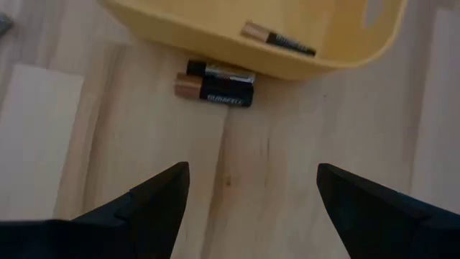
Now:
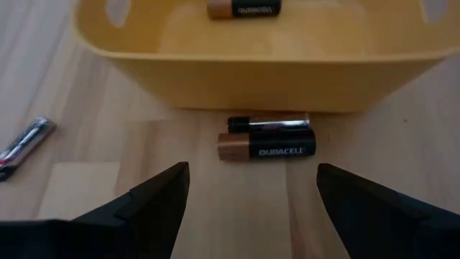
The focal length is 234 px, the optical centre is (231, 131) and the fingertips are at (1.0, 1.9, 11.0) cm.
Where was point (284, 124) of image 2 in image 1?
[234, 78]
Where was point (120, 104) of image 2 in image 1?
[85, 18]
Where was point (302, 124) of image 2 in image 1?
[248, 81]
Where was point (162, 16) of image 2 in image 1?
out of view
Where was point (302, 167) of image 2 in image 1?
[241, 114]
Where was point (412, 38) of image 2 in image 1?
[352, 37]
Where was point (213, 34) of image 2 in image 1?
out of view
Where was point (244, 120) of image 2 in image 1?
[202, 66]
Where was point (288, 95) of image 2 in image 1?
[243, 58]
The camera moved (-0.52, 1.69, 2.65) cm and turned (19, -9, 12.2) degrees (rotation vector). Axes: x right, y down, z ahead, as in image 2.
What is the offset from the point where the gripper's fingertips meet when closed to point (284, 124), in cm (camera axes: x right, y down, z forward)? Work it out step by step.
Same point in image 1: (234, 78)
Lens distortion: small
Corrected for the turn = (234, 78) rotated by (-19, 9, -12.2) degrees = (268, 153)
Parallax in y = 153 − 124 = 29 px
Pixels from centre = 153 − 131 = 22 px
Depth = (focal length × move down − pixels from centre × move ahead) / parallax = (234 × 1.69 − 22 × 2.65) / 29 = (395.46 − 58.3) / 29 = 337.16 / 29 = 11.6 cm
Right of the camera = (x − centre x) × depth / focal length = (284 − 231) × 11.6 / 234 = 2.6 cm
Down from the camera = (y − centre y) × depth / focal length = (124 − 131) × 11.6 / 234 = -0.3 cm
Offset = (right, down, depth) − fingertips = (2.6, -0.3, 11.6) − (1.0, 1.9, 11.0) = (1.6, -2.2, 0.6) cm
Between the fingers? no
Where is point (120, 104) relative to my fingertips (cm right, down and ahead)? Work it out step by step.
Same point in image 1: (85, 18)
Lens distortion: small
Corrected for the turn = (85, 18) rotated by (-19, 9, -12.2) degrees = (131, 132)
Parallax in y = 132 − 104 = 28 px
Pixels from centre = 132 − 131 = 1 px
Depth = (focal length × move down − pixels from centre × move ahead) / parallax = (234 × 1.69 − 1 × 2.65) / 28 = (395.46 − 2.65) / 28 = 392.81 / 28 = 14.0 cm
Right of the camera = (x − centre x) × depth / focal length = (120 − 231) × 14.0 / 234 = -6.6 cm
Down from the camera = (y − centre y) × depth / focal length = (104 − 131) × 14.0 / 234 = -1.6 cm
Offset = (right, down, depth) − fingertips = (-6.6, -1.6, 14.0) − (1.0, 1.9, 11.0) = (-7.6, -3.5, 3.0) cm
Between the fingers? no
